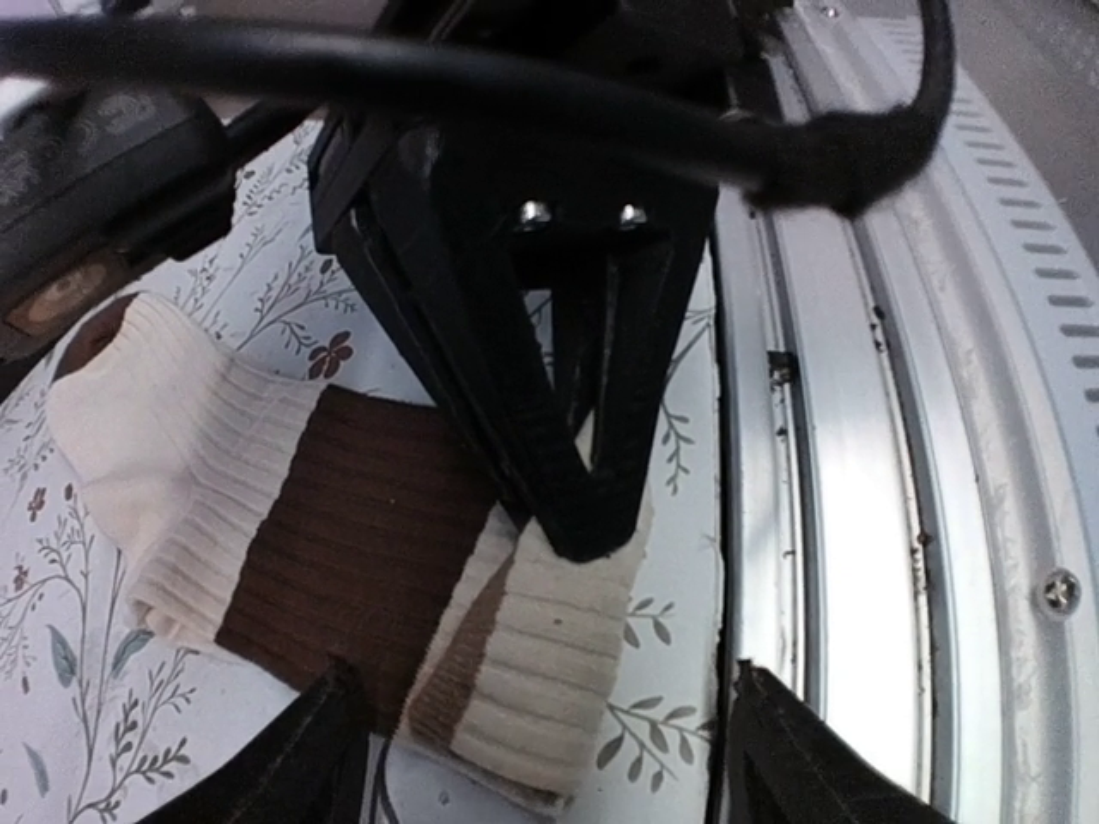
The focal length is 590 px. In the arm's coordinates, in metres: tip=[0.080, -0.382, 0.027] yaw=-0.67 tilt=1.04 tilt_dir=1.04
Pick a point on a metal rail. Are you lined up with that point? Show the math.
Metal rail: at (893, 431)
Going straight down, the gripper lands at: (549, 701)
Offset right in the image ≈ 0.081 m
Offset up in the image ≈ 0.054 m
Image right, in the arm's axes = (cos(yaw), sin(yaw)) = (cos(-0.67), sin(-0.67)) = (0.784, -0.621)
Image up, in the arm's axes = (-sin(yaw), cos(yaw)) = (0.621, 0.784)
Move = offset right * image right + offset up * image up = 0.081 * (0.784, -0.621) + 0.054 * (0.621, 0.784) = (0.097, -0.008) m
New position = tip + move = (0.080, -0.382) + (0.097, -0.008) = (0.177, -0.390) m
Distance to move = sqrt(0.097^2 + (-0.008)^2) = 0.097 m
Lined up (within 0.02 m)? 0.097 >= 0.02, so no
